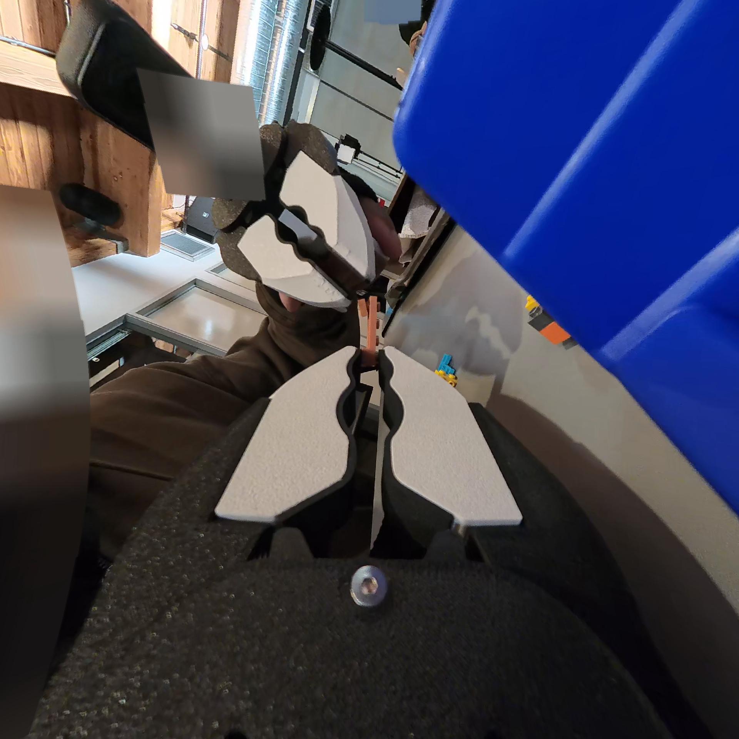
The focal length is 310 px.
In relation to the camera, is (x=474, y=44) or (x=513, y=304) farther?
(x=513, y=304)

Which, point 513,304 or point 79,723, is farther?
point 513,304

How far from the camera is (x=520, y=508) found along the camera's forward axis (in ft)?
0.22

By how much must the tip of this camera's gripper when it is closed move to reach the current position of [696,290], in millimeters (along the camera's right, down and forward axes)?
(50, -4, -97)

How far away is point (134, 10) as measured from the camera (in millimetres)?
2252

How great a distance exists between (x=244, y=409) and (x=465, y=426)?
33.7 cm

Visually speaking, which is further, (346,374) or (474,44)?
(346,374)

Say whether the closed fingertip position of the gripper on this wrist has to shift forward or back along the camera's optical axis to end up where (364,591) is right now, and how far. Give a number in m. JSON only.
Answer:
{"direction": "back", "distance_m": 0.091}

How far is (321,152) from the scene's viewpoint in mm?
159

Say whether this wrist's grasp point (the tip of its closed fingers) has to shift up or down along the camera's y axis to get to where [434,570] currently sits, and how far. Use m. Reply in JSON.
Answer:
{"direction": "down", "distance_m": 0.042}

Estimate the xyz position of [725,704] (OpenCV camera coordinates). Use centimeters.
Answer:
(7.2, 6.8, 6.2)

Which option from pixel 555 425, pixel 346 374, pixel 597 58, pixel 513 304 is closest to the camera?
pixel 597 58

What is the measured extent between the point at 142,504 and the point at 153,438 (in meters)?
0.07

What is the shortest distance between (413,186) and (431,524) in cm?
55.0

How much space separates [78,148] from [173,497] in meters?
4.03

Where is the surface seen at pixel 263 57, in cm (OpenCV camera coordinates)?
(-126.3, -373.3, 370.6)

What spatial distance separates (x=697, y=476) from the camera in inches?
3.15

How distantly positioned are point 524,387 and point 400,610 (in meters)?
0.13

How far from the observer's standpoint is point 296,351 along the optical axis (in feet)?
1.23

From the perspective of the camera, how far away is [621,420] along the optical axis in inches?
4.10

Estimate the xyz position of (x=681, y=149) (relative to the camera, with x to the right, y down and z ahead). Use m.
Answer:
(0.040, -0.028, 0.040)

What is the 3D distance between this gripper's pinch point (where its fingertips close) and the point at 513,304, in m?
0.11

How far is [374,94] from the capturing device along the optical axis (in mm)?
4818

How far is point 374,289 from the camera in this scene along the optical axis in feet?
1.57

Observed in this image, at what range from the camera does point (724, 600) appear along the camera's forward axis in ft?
0.22

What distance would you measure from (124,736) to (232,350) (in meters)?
0.43

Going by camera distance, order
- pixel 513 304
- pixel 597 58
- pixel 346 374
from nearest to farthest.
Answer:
1. pixel 597 58
2. pixel 346 374
3. pixel 513 304
